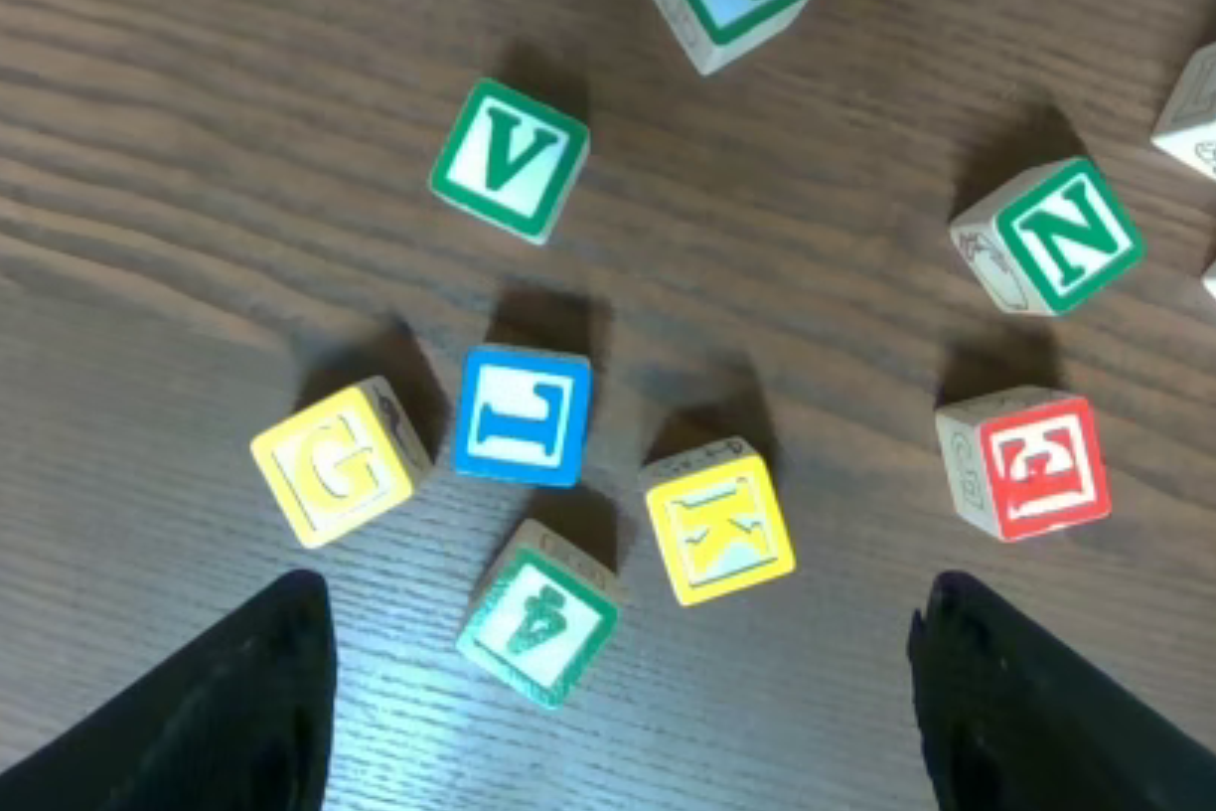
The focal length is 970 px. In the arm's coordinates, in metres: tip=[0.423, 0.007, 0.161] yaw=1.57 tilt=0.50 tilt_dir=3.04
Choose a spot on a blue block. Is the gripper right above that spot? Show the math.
Blue block: pixel (529, 389)
Where the gripper would land: (581, 451)
Offset right in the image ≈ -0.013 m
Offset up in the image ≈ 0.015 m
Image right, in the arm's axes = (cos(yaw), sin(yaw)) = (cos(1.57), sin(1.57)) = (0.001, 1.000)
Image up, in the arm's axes = (-sin(yaw), cos(yaw)) = (-1.000, 0.001)
Move = offset right × image right + offset up × image up = -0.013 × (0.001, 1.000) + 0.015 × (-1.000, 0.001) = (-0.015, -0.013) m
Target = tip + move = (0.423, 0.007) + (-0.015, -0.013) = (0.408, -0.006) m
Distance to move = √((-0.015)² + (-0.013)²) = 0.01985 m
Lined up (within 0.02 m)? 0.01985 < 0.02, so yes
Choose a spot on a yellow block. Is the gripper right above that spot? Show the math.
Yellow block: pixel (713, 508)
Where the gripper would land: (581, 451)
Offset right in the image ≈ 0.032 m
Offset up in the image ≈ -0.014 m
Image right, in the arm's axes = (cos(yaw), sin(yaw)) = (cos(1.57), sin(1.57)) = (0.001, 1.000)
Image up, in the arm's axes = (-sin(yaw), cos(yaw)) = (-1.000, 0.001)
Move = offset right × image right + offset up × image up = 0.032 × (0.001, 1.000) + (-0.014) × (-1.000, 0.001) = (0.014, 0.032) m
Target = tip + move = (0.423, 0.007) + (0.014, 0.032) = (0.437, 0.039) m
Distance to move = √(0.014² + 0.032²) = 0.035 m
Lined up (within 0.02 m)? 0.035 ≥ 0.02, so no
